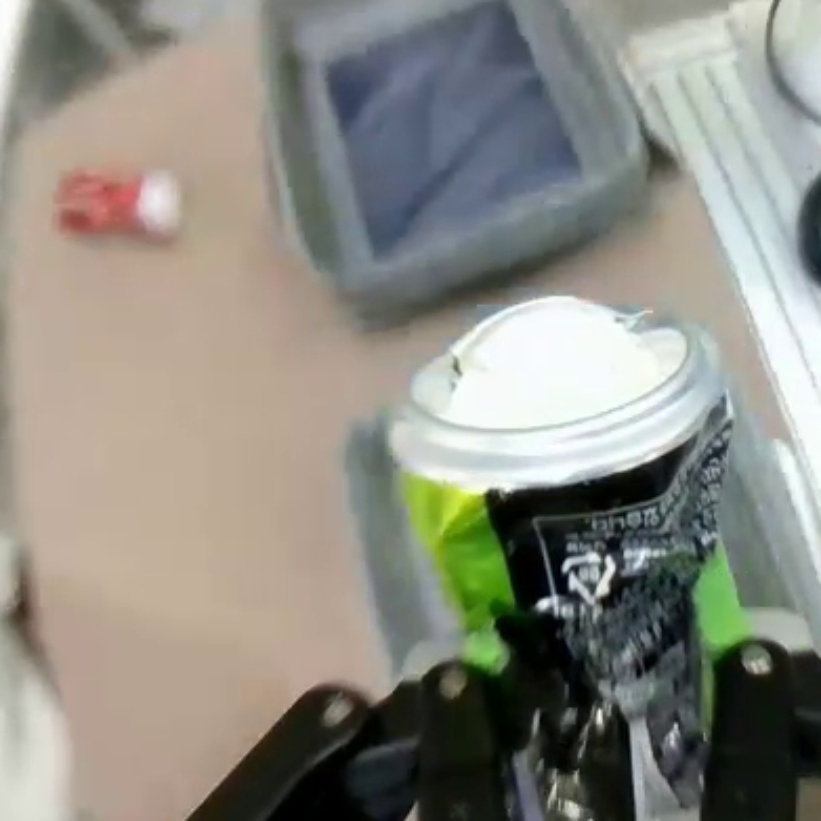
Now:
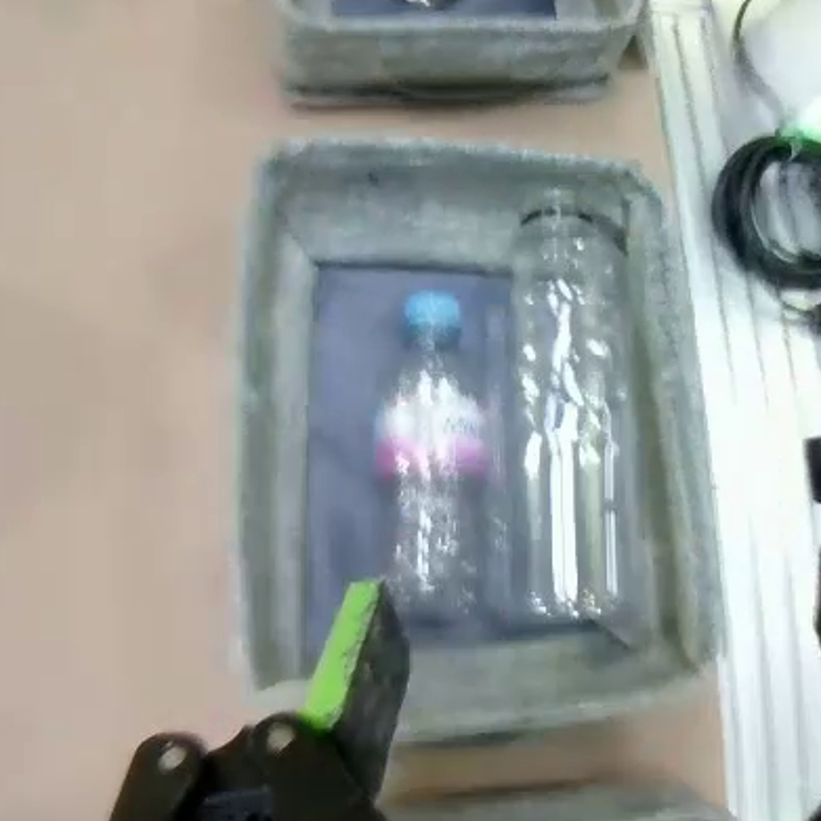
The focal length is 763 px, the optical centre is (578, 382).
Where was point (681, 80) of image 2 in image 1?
[731, 132]
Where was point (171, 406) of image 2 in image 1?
[343, 641]
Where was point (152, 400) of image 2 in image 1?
[326, 639]
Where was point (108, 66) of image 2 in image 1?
[183, 339]
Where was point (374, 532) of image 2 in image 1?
hidden
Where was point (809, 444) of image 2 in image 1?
out of view
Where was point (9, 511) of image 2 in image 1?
hidden
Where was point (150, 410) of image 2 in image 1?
[327, 648]
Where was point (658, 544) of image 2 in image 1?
hidden
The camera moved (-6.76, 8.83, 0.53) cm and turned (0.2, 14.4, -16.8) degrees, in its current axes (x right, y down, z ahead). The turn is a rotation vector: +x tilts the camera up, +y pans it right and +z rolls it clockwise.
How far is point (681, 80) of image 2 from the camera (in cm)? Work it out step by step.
Same point in image 1: (731, 132)
Lens distortion: too large to triangulate
Depth ≈ 69.8 cm
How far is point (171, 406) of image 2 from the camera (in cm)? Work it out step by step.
Same point in image 1: (343, 641)
Lens distortion: too large to triangulate
Depth ≈ 39.6 cm
